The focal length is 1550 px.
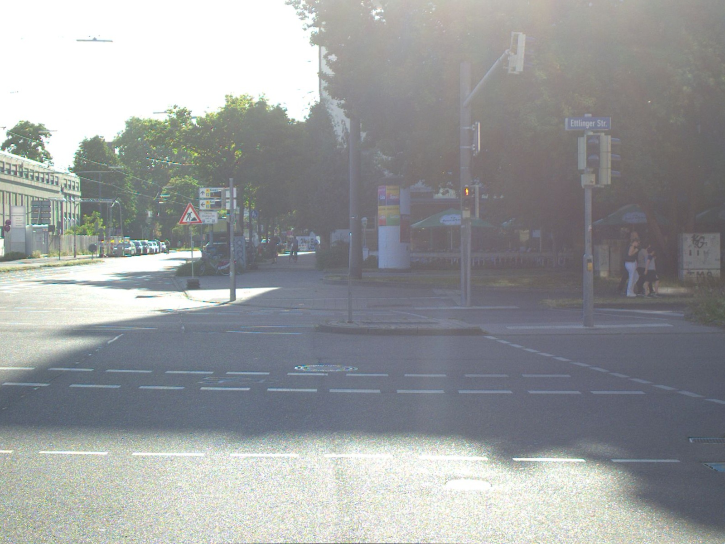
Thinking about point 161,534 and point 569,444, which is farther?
point 569,444

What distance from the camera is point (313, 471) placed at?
35.3 ft

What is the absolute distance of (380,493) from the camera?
9790 millimetres

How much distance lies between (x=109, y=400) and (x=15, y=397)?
93 centimetres

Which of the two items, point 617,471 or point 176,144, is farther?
point 176,144

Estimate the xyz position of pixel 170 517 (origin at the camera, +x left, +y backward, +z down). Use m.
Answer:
(1.10, -8.85, 1.39)

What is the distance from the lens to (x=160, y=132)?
7836cm

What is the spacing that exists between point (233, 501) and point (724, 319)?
17.5 metres

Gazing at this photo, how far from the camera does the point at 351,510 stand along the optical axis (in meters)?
9.17

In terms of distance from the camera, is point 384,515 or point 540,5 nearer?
point 384,515

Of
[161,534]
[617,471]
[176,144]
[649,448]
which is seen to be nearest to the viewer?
[161,534]

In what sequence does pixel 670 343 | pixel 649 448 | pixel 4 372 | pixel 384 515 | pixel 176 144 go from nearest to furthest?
1. pixel 384 515
2. pixel 649 448
3. pixel 4 372
4. pixel 670 343
5. pixel 176 144

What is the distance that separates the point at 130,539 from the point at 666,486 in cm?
386

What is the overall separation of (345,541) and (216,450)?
11.8 feet

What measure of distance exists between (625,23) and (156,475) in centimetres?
3489

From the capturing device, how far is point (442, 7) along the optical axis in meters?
48.8

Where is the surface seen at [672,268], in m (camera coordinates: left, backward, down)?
(-10.31, -51.90, -0.12)

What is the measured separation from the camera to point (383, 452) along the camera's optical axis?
11803 mm

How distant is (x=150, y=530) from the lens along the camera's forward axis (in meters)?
8.54

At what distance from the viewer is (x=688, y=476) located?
1092 centimetres

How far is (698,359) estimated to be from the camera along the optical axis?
20.4 meters

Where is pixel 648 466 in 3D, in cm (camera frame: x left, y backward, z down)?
(-208, -1133, 141)

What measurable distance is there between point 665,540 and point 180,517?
2.71m
